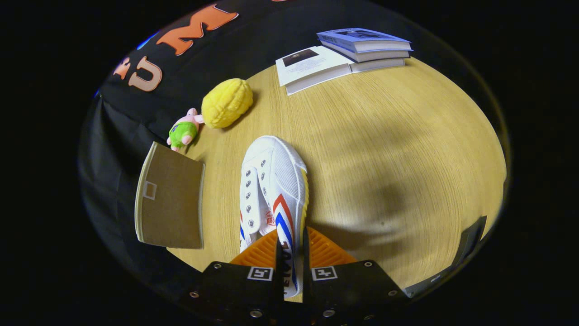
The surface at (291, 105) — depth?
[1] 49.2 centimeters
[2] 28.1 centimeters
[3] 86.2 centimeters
2
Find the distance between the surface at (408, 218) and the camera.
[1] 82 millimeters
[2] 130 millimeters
2
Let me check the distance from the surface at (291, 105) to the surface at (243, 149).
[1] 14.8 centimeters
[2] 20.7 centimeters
1
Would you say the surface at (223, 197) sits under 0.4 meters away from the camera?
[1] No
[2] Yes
2
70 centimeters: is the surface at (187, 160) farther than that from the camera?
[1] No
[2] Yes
1
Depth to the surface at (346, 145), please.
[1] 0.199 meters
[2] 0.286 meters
1
